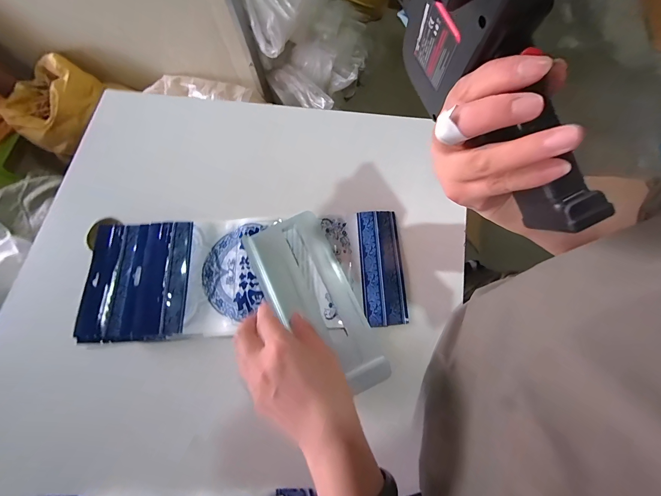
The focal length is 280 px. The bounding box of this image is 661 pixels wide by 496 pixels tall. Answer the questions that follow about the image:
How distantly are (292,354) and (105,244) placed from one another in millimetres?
313

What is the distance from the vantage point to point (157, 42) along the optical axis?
102.6 cm

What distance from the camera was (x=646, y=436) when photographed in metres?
0.14

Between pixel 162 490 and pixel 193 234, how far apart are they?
0.948 feet

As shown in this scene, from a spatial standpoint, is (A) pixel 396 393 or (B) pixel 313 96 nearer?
(A) pixel 396 393

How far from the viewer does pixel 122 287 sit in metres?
0.36

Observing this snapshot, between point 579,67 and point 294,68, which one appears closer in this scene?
point 294,68

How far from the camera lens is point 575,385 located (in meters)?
0.17

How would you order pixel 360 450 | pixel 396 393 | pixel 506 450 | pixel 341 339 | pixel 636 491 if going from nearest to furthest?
1. pixel 636 491
2. pixel 506 450
3. pixel 360 450
4. pixel 396 393
5. pixel 341 339

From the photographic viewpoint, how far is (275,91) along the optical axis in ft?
3.62

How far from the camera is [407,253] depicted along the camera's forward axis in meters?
0.37

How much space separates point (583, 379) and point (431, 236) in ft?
0.74

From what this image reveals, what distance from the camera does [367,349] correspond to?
0.33 metres

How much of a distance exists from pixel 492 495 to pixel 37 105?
165.9 cm

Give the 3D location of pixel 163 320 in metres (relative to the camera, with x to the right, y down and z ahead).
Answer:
(-0.205, 0.089, 0.347)

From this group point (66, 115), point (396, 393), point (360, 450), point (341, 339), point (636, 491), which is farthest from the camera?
point (66, 115)

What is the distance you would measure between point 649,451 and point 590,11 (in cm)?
188.6

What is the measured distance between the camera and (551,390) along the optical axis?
183 mm

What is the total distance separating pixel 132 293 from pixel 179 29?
1040 millimetres

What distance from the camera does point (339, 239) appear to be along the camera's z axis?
37.5 centimetres

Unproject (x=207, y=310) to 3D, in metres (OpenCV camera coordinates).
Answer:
(-0.156, 0.079, 0.357)

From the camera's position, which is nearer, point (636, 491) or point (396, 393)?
point (636, 491)

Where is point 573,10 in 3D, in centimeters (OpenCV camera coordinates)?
(108.4, -106.2, 126.2)
